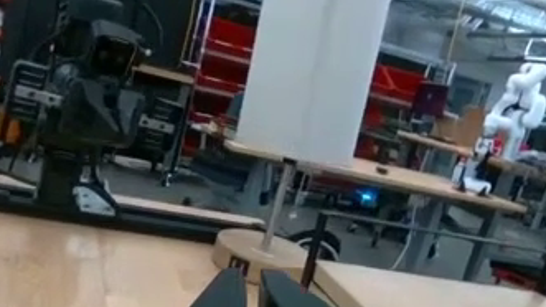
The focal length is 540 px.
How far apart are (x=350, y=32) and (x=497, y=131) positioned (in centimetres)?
304.8

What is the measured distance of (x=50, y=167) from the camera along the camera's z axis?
0.695 meters

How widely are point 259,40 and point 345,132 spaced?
157 mm

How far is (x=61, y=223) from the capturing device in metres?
0.701

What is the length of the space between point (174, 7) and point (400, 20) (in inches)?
87.87

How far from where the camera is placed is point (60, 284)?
0.522m

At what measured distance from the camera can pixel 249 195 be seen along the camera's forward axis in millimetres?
3191

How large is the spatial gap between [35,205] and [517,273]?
11.451 feet

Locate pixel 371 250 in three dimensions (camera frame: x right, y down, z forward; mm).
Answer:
(731, 742, 4154)

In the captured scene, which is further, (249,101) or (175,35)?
(175,35)

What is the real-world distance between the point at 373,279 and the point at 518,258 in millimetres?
3677

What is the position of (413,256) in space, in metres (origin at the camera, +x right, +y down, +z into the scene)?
(0.848, 0.645, 3.409)

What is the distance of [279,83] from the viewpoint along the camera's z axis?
2.186ft

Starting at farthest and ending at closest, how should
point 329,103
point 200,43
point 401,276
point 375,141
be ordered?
point 200,43 → point 375,141 → point 329,103 → point 401,276

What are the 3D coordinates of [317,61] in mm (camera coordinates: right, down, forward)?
(48, -105, 644)

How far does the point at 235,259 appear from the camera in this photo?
0.686m

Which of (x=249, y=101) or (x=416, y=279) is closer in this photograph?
(x=416, y=279)

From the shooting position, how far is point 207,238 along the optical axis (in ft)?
2.579

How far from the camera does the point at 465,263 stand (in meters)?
3.725

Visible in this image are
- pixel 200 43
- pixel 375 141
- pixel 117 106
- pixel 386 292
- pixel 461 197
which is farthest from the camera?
pixel 200 43

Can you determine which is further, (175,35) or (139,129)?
(175,35)

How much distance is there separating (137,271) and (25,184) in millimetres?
276

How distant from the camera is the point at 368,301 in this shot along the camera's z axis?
1.036 feet
